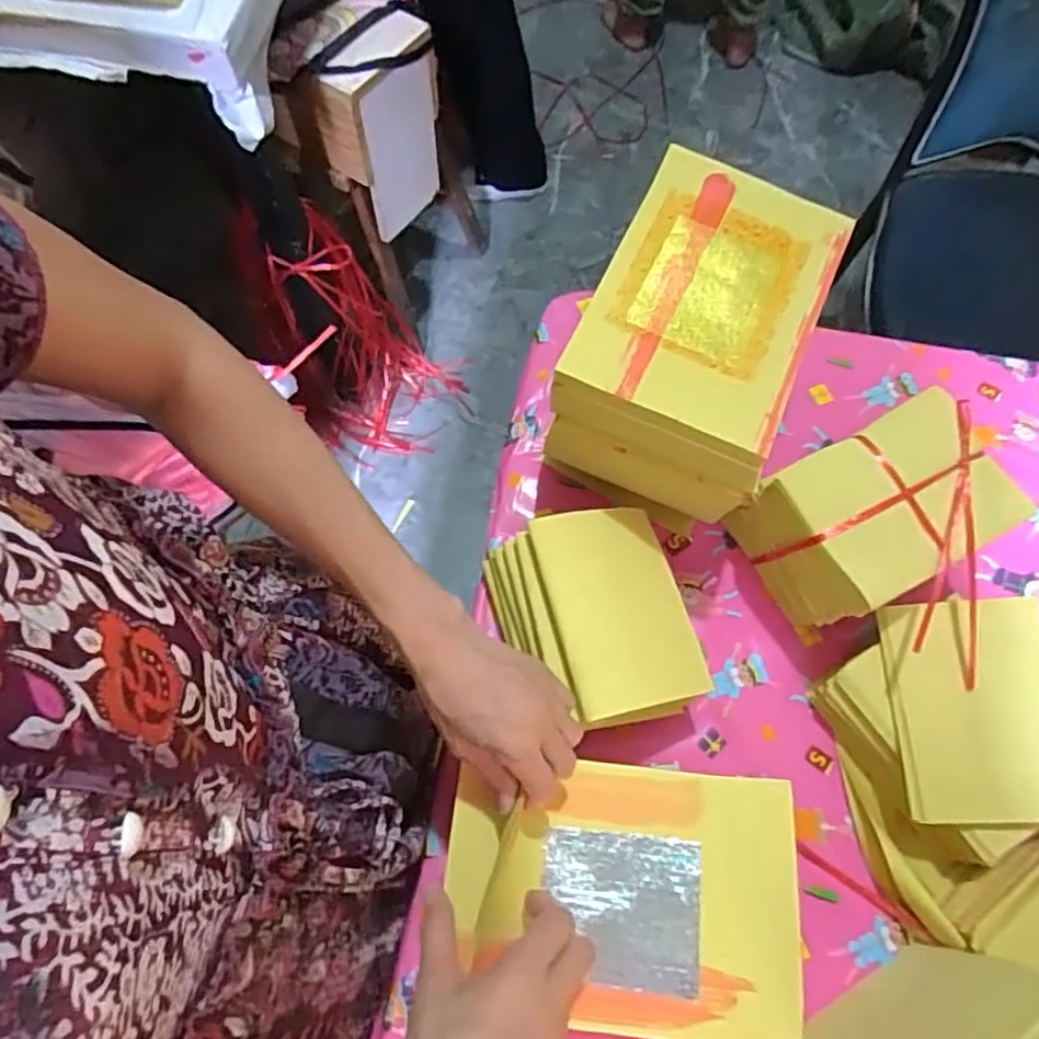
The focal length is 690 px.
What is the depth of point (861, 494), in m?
0.523
